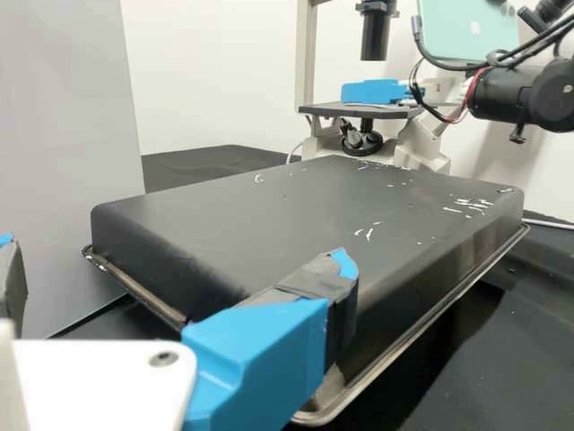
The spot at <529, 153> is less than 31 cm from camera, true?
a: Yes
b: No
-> b
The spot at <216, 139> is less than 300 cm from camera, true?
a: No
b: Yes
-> b
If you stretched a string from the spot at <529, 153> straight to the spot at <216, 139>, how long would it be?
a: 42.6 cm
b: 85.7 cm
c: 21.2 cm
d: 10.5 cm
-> b
